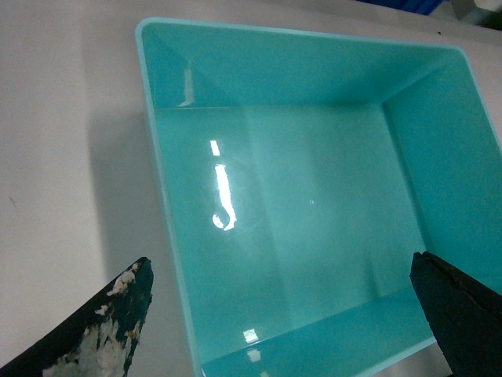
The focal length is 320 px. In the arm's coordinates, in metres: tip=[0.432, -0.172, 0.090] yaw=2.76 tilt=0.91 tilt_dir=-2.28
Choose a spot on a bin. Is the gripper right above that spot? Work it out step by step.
Bin: pixel (298, 204)
Where the gripper would land: (190, 287)
Error right in the image ~ 0.102 m
Error up in the image ~ 0.078 m
Image right, in the arm's axes = (cos(yaw), sin(yaw)) = (cos(2.76), sin(2.76)) = (-0.928, 0.372)
Image up, in the arm's axes = (-sin(yaw), cos(yaw)) = (-0.372, -0.928)
Move = error right * image right + error up * image up = 0.102 * (-0.928, 0.372) + 0.078 * (-0.372, -0.928) = (-0.124, -0.034) m
New position = tip + move = (0.432, -0.172) + (-0.124, -0.034) = (0.308, -0.206) m
Length of the move = sqrt((-0.124)**2 + (-0.034)**2) = 0.129 m
Lined up (within 0.02 m)? 0.129 >= 0.02, so no
